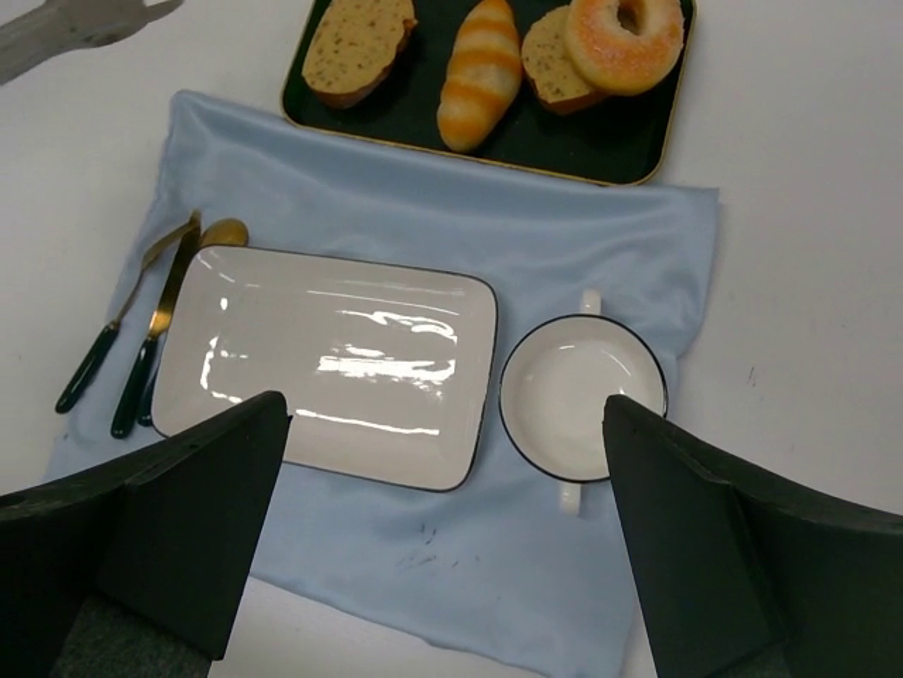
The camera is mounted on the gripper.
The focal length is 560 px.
1. Is the fingertip distance to the blue cloth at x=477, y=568 shorter than 120 millimetres? Write 1 for yes and 0 for no.
0
2. Are the gripper fingertips closer than 400 millimetres to the white plate at x=374, y=349? Write 1 for yes and 0 for no.
1
3. need to line the fingers up with the black tray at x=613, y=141, which way, left or right?
Right, I think.
4. Please estimate how far the bread at x=361, y=36 lies ahead of the gripper tips along its pointing axis. Report lengths in millimeters.
397 millimetres or so.
